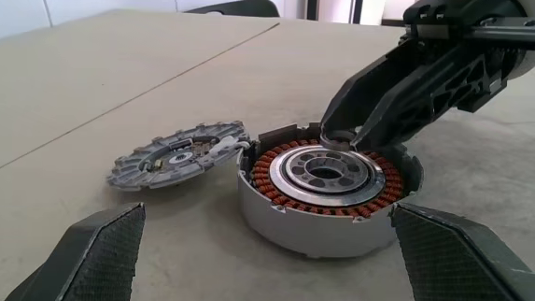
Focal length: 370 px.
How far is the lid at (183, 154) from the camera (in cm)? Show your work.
Real size ≈ 8.8 cm
Opposite edges: (108, 179), (247, 134)
Size in pixels = √((247 - 108)² + (179 - 134)²) = 146 px
Depth = focal length × real size / size in pixels = 370 × 8.8 / 146 = 22.3 cm
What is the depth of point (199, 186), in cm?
23.1
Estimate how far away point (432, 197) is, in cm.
21.6
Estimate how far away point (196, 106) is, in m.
0.342
